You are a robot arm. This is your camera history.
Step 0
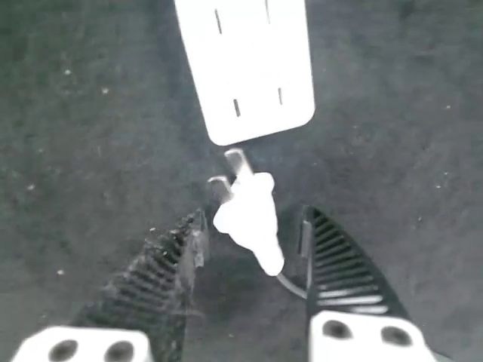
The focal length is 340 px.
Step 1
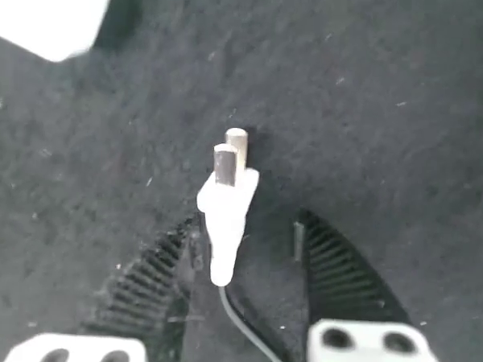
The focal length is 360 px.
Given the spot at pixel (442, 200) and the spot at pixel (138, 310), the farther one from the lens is the spot at pixel (442, 200).
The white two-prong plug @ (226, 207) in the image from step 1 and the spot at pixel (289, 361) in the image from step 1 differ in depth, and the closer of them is the white two-prong plug @ (226, 207) in the image from step 1.
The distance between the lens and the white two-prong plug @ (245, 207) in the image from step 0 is 0.12 metres.
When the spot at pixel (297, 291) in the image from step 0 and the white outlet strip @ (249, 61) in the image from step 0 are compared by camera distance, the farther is the spot at pixel (297, 291) in the image from step 0.
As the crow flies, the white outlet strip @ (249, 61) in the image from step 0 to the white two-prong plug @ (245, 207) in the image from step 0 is 0.05 metres.
